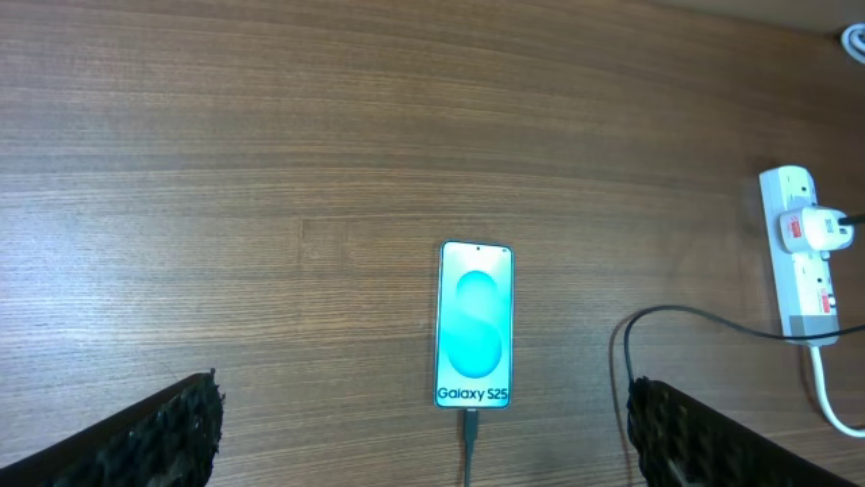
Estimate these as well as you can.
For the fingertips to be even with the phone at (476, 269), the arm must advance 0.28 m.
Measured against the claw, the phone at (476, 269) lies right.
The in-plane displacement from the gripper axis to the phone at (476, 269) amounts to 0.04 m right and 0.13 m down.
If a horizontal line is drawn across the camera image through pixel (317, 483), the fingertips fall above it.
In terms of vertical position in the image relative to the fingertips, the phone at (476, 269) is further up.
